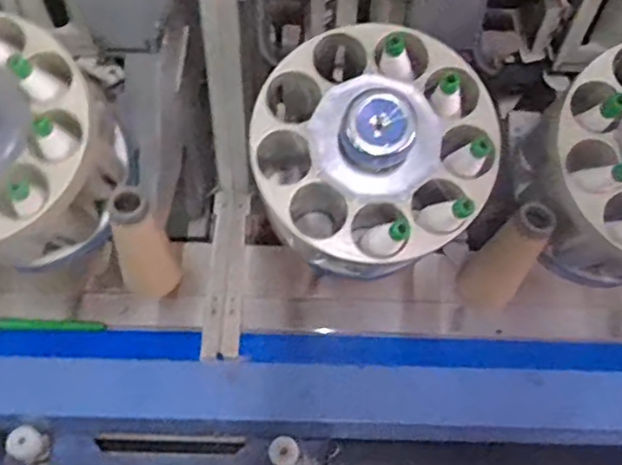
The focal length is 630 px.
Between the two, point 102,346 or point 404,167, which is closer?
point 404,167

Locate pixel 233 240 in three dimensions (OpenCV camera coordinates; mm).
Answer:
(-153, 16, 1237)

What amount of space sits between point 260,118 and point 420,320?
727 millimetres

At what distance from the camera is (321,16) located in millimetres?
887

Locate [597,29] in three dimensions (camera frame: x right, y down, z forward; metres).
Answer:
(0.408, -0.289, 0.895)

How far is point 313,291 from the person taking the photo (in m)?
1.27

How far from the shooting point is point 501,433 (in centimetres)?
114.3

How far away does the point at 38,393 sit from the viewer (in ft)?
3.88

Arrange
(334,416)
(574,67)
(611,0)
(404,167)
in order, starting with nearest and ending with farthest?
(404,167), (611,0), (574,67), (334,416)

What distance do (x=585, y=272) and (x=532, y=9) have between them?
39.6 cm

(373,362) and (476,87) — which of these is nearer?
(476,87)

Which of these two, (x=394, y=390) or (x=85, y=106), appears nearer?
(x=85, y=106)

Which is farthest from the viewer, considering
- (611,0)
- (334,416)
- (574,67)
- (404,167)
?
(334,416)

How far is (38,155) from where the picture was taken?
0.65 meters

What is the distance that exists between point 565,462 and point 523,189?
2.294 ft

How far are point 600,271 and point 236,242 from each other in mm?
687

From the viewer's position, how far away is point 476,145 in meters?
0.59

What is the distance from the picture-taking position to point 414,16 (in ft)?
2.64

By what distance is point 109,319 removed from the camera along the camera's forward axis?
1235mm

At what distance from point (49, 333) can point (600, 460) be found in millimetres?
1093

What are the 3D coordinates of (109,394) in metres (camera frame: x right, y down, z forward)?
(-0.365, 0.294, 1.140)

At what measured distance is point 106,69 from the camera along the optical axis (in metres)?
0.90

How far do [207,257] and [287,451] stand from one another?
17.21 inches
